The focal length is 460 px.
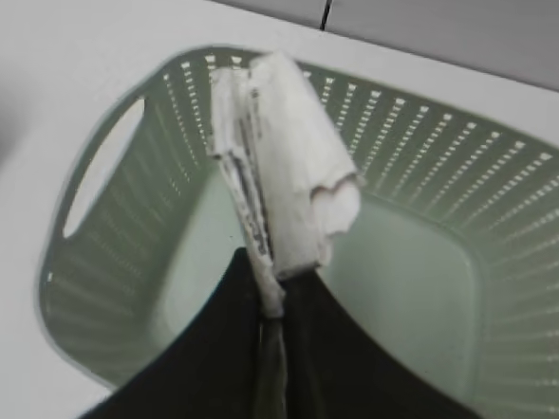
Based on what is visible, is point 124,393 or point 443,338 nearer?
point 124,393

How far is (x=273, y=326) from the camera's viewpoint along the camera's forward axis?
9.3 centimetres

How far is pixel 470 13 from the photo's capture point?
303 millimetres

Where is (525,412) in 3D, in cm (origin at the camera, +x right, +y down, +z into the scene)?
(10.1, 8.4, 19.9)

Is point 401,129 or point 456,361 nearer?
point 401,129

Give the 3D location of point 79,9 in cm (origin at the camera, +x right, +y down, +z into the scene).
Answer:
(-14.2, -14.2, 32.6)

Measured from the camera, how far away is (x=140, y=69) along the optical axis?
1.015 ft

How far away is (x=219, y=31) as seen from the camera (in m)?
0.328

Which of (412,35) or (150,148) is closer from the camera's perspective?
(150,148)

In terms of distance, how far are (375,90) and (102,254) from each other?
0.139m

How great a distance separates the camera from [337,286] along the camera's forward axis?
25.6cm

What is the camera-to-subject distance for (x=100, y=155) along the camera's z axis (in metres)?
0.280

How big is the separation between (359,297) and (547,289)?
88 mm

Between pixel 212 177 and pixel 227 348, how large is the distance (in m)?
0.206

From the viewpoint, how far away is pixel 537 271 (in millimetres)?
220

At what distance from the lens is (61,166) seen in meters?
0.275

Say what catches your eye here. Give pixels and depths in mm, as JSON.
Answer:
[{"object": "basket", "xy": [113, 292], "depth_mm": 208}, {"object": "waste paper", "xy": [278, 159], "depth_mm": 98}]

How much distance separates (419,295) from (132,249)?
15.4 centimetres
